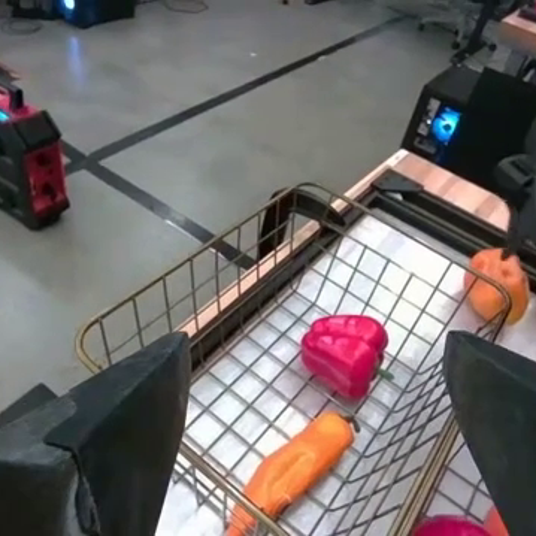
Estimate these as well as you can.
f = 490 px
Would lining up on the red pepper seen at column 347, row 354 mean heading right?
[A] No
[B] Yes
Answer:
B
Determine whether the carrot seen at column 299, row 457 is within 0.1 m of the end-effector fingertips.
[A] Yes
[B] No
Answer:
B
What distance along the pointing axis separates the jaws from the red pepper seen at column 347, row 354?
[A] 0.412 m
[B] 0.123 m
[C] 0.184 m
[D] 0.275 m
Answer:
D
